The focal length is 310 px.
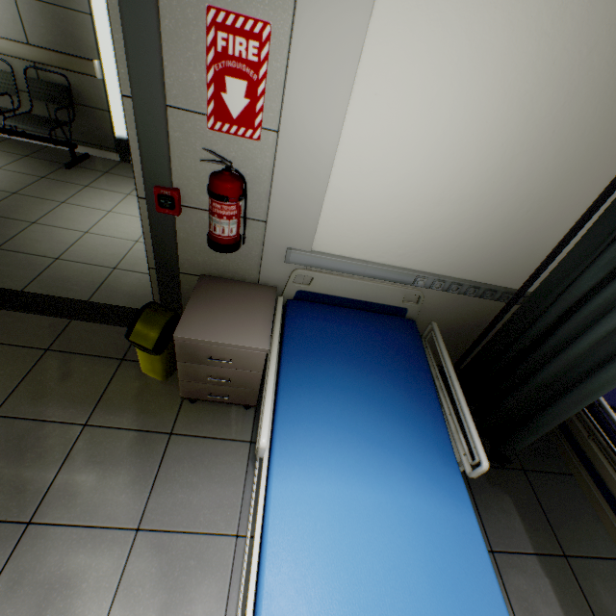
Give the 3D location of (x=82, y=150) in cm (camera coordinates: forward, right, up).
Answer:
(452, -331, 231)

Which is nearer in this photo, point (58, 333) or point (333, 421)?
point (333, 421)

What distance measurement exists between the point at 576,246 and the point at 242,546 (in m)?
2.47

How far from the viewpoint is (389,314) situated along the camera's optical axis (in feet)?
7.44

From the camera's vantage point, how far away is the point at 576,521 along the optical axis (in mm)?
2072

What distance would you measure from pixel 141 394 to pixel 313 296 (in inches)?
52.8

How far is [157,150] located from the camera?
5.11 ft

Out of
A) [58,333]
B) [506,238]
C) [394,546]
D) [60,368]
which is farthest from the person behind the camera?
[58,333]

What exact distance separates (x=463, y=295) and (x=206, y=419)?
6.36 ft

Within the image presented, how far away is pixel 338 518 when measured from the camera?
1280mm

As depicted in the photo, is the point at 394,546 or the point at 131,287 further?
the point at 131,287

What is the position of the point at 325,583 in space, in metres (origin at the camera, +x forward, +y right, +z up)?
(1.12, 0.06, -1.00)

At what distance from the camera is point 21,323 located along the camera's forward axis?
7.47ft

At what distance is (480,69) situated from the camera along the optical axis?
1.35 metres

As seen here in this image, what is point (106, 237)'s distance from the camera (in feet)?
10.6

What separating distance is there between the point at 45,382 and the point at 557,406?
3.10 m

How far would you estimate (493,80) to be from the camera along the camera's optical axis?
4.50ft

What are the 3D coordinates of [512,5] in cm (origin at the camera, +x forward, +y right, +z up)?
(121, 81, 119)

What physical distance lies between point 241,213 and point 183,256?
0.58 metres

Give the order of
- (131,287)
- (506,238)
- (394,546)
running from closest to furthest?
1. (394,546)
2. (506,238)
3. (131,287)

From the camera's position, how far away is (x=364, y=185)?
1687mm

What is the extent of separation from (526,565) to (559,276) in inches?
67.6

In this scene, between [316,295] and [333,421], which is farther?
[316,295]
